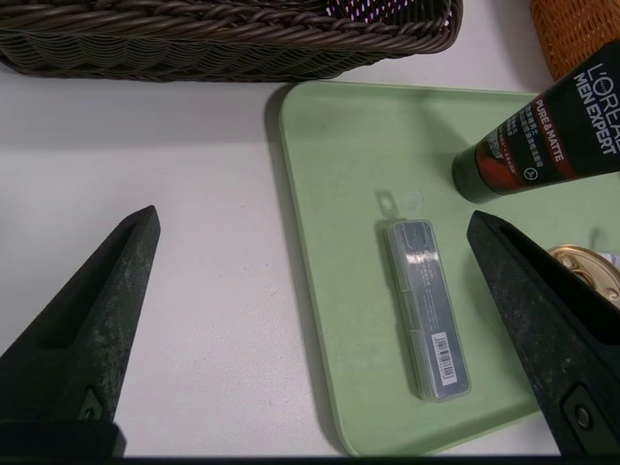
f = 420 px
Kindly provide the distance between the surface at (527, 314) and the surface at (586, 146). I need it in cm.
~22.7 centimeters
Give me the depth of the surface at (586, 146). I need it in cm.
~27.4 centimeters
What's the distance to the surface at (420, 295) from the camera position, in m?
~0.294 meters
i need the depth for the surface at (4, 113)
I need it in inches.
~9.0 inches
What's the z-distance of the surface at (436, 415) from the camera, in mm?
~292 millimeters
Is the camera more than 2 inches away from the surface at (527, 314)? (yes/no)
Yes
